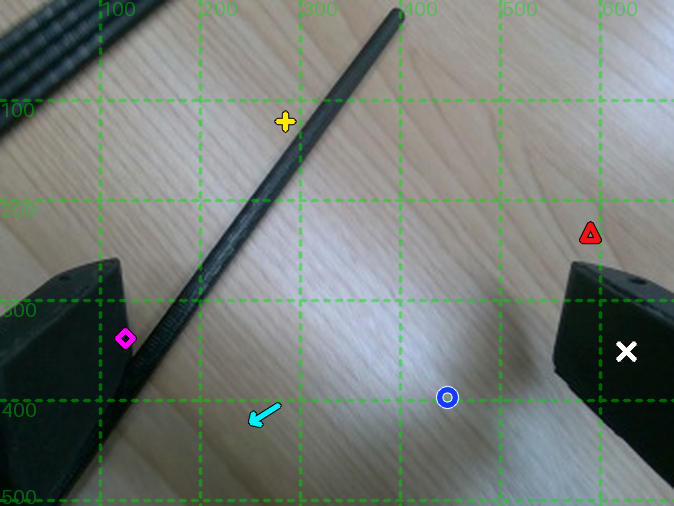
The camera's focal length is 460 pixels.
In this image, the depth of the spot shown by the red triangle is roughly 0.12 m.
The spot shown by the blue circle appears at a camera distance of 0.10 m.
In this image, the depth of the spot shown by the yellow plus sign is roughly 0.11 m.
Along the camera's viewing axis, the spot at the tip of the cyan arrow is 0.09 m out.
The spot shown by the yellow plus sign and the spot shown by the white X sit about 0.08 m from each other.
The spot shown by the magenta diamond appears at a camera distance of 0.08 m.
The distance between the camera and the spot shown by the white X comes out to 0.07 m.
